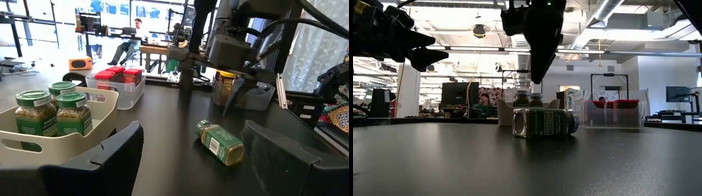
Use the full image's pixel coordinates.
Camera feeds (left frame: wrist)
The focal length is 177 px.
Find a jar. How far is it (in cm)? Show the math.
Position in the image: (221, 143)
Endpoints: (196, 127), (241, 159)
Size in pixels = sqrt((241 - 196)^2 + (159 - 127)^2) = 55 px
Actual size: about 11.1 cm
Depth = focal length * actual size / size in pixels = 177 * 11.1 / 55 = 35.7 cm
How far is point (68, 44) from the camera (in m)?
3.486
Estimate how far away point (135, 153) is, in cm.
8.8
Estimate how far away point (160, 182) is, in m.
0.298
